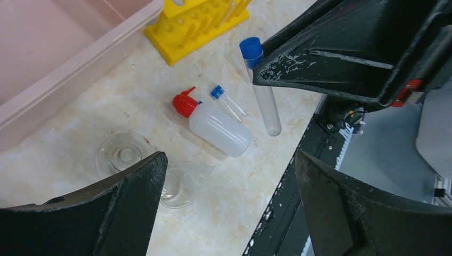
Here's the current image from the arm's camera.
Operator: find the forward offset of the white squeeze bottle at (214,125) from the fingertips along the approach axis
Answer in millimeters. Answer in a sentence.
Robot: Along the tool axis, the white squeeze bottle at (214,125) sits beyond the tool tip by 172 millimetres.
Operator: How far forward of the tool tip is the pink bin at (68,38), along the tool axis in millimeters? Answer in a sentence.
Robot: The fingertips would draw level with the pink bin at (68,38) after a forward move of 256 millimetres.
Operator: How far does the white squeeze bottle at (214,125) sit to either side of the jaws in millimeters? Answer in a sentence.
Robot: I need to move sideways to line up with the white squeeze bottle at (214,125), and the move is 27 millimetres left.
Operator: Horizontal alignment with the pink bin at (68,38) requires moving which way, left or right? Answer in a sentence.
Robot: Measured against the claw, the pink bin at (68,38) lies left.
